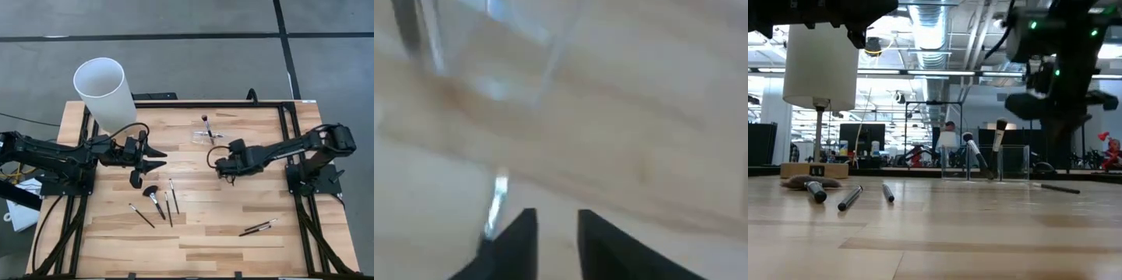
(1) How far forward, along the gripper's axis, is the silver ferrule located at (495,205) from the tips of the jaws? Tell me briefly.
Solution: Something like 6.0 centimetres.
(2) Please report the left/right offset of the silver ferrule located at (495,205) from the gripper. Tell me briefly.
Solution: Around 2.6 centimetres left.
